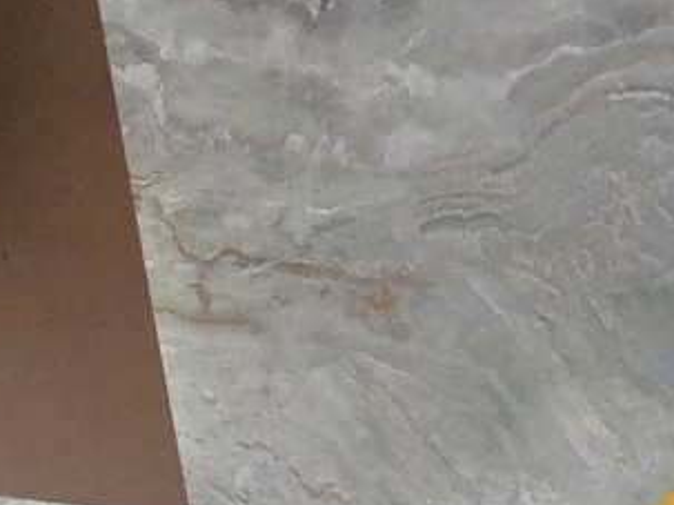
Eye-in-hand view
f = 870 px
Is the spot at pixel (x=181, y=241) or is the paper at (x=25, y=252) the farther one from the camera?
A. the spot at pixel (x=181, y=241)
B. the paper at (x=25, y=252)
B
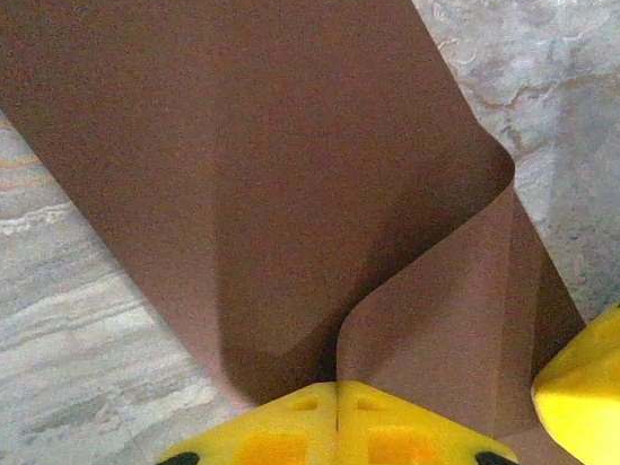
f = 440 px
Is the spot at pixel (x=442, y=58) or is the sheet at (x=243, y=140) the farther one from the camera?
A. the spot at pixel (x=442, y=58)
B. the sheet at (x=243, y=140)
A
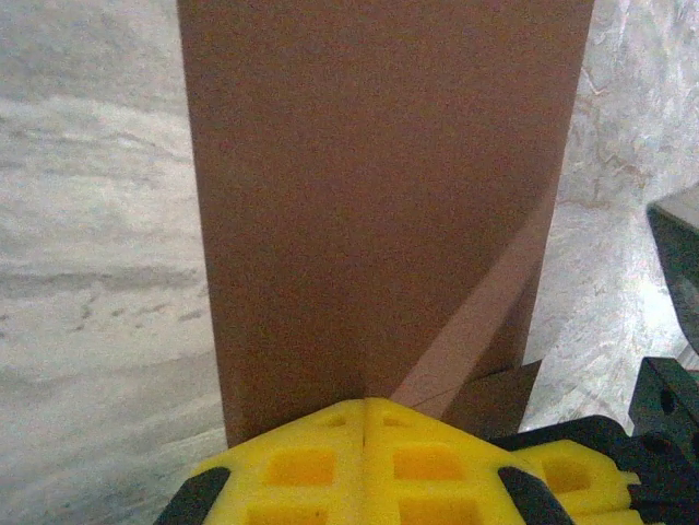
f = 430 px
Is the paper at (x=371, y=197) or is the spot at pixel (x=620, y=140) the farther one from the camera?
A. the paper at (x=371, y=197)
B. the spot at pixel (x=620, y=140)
B
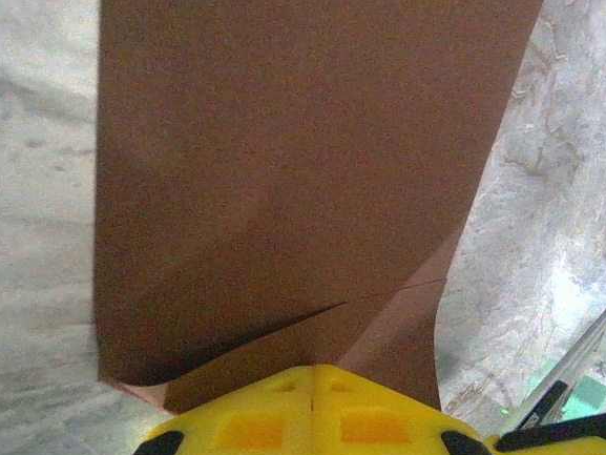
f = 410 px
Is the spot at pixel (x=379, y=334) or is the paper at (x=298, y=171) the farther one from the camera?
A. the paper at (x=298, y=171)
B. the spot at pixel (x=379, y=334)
B
